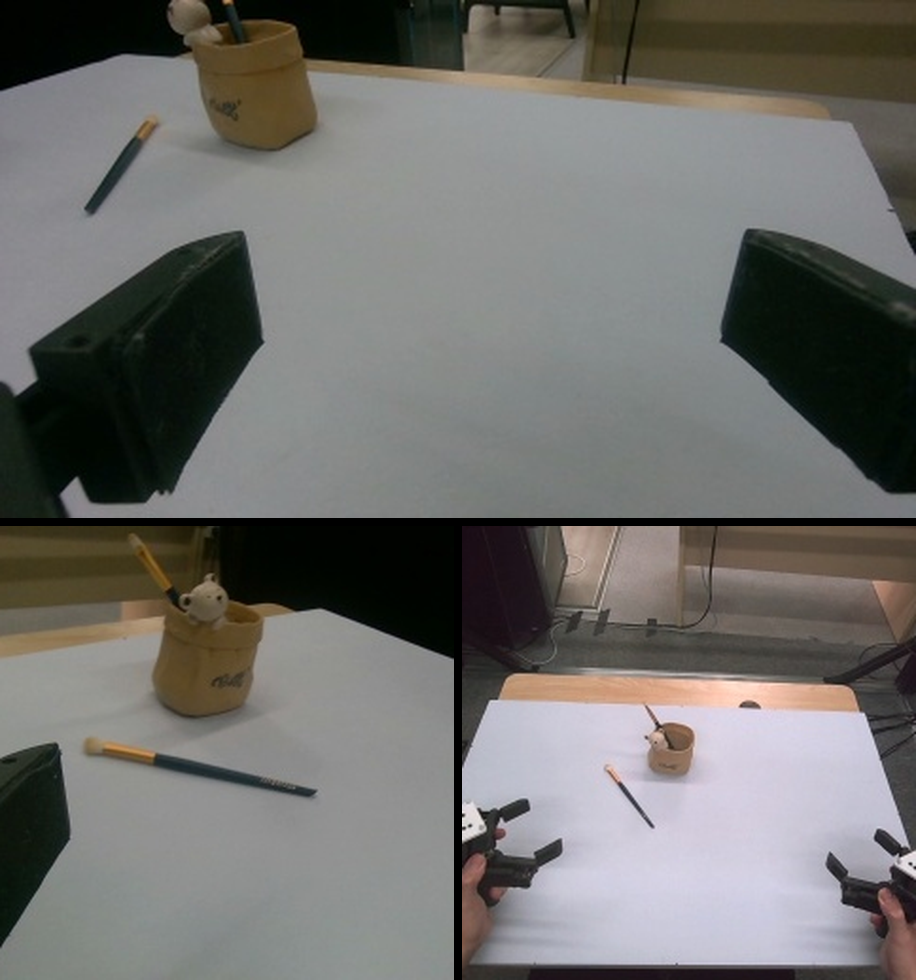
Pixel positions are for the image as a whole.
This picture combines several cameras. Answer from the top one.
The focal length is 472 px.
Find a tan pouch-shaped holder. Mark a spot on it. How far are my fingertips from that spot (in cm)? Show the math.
Where the fingertips would meet: at (494, 285), depth ≈ 11.2 cm
Tan pouch-shaped holder: at (257, 85), depth ≈ 32.8 cm
Ahead = object depth - fingertip depth = 32.8 - 11.2 = 21.6 cm
Right of the fingertips ≈ -14.8 cm
Down from the fingertips ≈ -12.8 cm
Straight-line distance = sqrt(ahead^2 + right^2 + down^2) = sqrt(21.6^2 + (-14.8)^2 + (-12.8)^2) = 29.1 cm
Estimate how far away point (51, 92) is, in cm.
51.0
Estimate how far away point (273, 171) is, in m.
0.333
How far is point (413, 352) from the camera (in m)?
0.194
